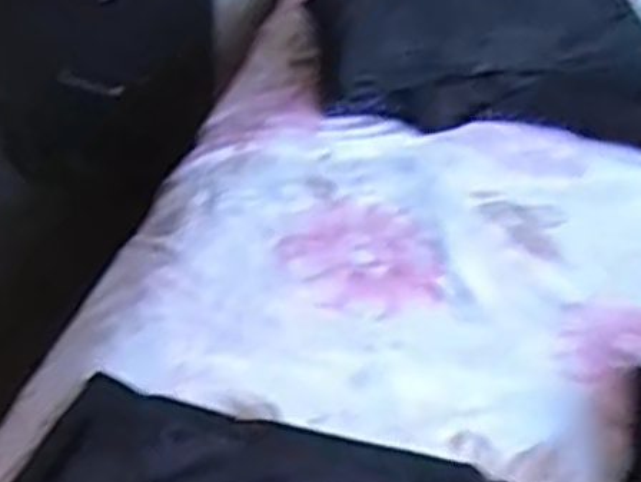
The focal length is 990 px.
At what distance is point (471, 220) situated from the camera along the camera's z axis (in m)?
1.001

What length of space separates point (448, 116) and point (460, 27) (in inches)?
3.69

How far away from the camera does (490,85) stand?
1.085 metres

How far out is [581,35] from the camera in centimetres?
111.3

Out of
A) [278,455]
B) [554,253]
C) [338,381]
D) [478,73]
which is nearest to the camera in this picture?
[278,455]

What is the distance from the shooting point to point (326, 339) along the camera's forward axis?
0.872m

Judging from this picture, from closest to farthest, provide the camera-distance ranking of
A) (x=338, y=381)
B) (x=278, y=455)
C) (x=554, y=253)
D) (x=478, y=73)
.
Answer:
(x=278, y=455)
(x=338, y=381)
(x=554, y=253)
(x=478, y=73)

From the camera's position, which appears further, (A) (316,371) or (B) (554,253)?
(B) (554,253)

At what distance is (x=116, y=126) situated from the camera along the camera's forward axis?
5.238ft

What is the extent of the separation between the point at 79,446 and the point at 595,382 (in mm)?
438

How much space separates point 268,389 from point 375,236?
227 mm

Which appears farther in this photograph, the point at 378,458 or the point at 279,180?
the point at 279,180

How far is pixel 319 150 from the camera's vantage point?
3.479 ft

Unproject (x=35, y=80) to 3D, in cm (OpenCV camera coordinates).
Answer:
(-44.6, -25.1, 152.8)

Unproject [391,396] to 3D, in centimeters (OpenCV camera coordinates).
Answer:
(5.8, 13.1, 83.5)

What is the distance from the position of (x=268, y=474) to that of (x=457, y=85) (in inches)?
20.22

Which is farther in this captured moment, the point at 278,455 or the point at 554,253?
the point at 554,253

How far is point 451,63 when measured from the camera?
1072 millimetres

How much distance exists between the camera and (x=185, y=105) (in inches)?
62.36

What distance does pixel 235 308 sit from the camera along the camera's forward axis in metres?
0.892

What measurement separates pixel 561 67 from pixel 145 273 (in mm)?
493

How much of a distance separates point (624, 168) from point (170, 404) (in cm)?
56.4

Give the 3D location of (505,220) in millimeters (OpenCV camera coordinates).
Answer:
(180, -19, 1009)
